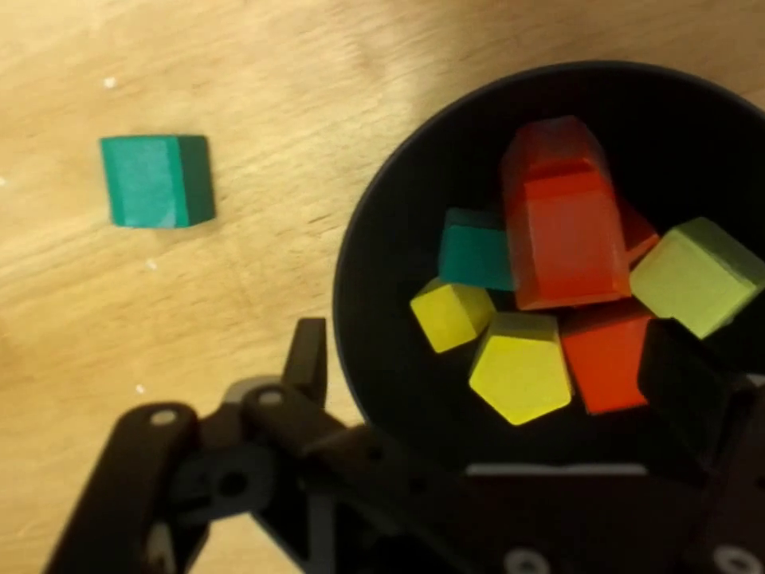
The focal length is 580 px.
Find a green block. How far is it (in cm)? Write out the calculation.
Position in the image: (154, 164)
Edge pixels: (107, 186), (210, 176)
Apparent span = sqrt((210 - 107)^2 + (186 - 176)^2) = 103 px
Real span ≈ 4.4 cm
Depth = focal length * real span / apparent span = 580 * 4.4 / 103 = 24.8 cm
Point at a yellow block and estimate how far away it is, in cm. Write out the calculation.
Position in the image: (519, 371)
Edge pixels: (504, 313), (528, 420)
Apparent span = sqrt((528 - 504)^2 + (420 - 313)^2) = 110 px
Real span ≈ 4.4 cm
Depth = focal length * real span / apparent span = 580 * 4.4 / 110 = 23.2 cm
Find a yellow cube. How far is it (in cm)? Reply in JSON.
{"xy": [699, 276], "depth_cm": 20.7}
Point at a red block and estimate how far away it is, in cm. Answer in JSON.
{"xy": [603, 332], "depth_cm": 22.7}
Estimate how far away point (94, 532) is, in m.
0.080
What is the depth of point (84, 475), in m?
0.346
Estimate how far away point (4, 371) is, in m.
0.335
